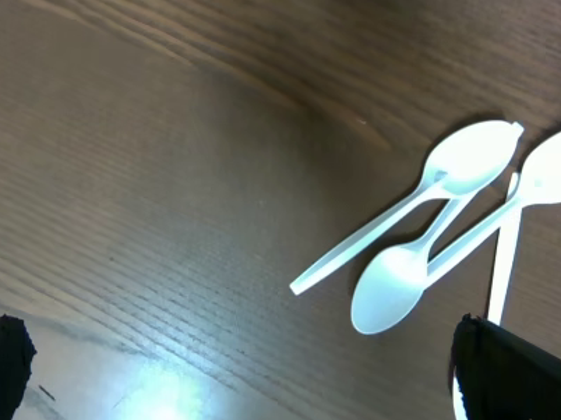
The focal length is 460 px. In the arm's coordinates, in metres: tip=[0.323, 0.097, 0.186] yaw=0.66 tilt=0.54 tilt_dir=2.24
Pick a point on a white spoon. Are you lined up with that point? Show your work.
White spoon: pixel (470, 158)
Going straight down, the gripper lands at: (235, 260)
Gap right in the picture ≈ 0.150 m
Gap up in the picture ≈ 0.067 m
Picture right, in the arm's axes = (cos(yaw), sin(yaw)) = (cos(0.66), sin(0.66)) = (0.790, 0.613)
Picture up, in the arm's axes = (-sin(yaw), cos(yaw)) = (-0.613, 0.790)
Move = gap right * picture right + gap up * picture up = 0.150 * (0.790, 0.613) + 0.067 * (-0.613, 0.790) = (0.077, 0.145) m
New position = tip + move = (0.323, 0.097) + (0.077, 0.145) = (0.400, 0.242) m
Distance to move = sqrt(0.077^2 + 0.145^2) = 0.164 m
Lined up (within 0.02 m)? 0.164 >= 0.02, so no
